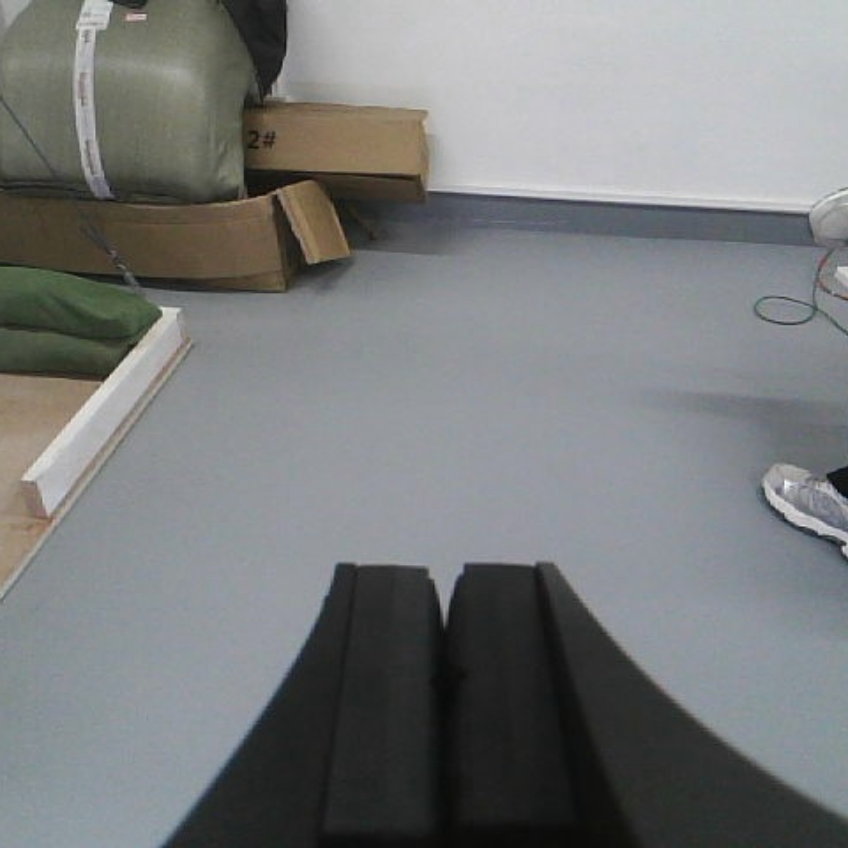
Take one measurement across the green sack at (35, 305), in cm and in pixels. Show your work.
True size ≈ 12.3 cm
Endpoints: (34, 327), (39, 271)
Size in the image = √((39 - 34)² + (327 - 271)²) = 56 px
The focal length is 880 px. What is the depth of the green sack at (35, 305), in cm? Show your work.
Distance = focal length × true size / size in the image = 880 × 12.3 / 56 = 193.3 cm
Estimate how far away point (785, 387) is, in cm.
197.7
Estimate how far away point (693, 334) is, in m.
2.183
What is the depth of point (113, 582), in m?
1.404
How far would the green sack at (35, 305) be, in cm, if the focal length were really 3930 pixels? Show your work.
Distance = focal length × true size / size in the image = 3930 × 12.3 / 56 = 863.2 cm
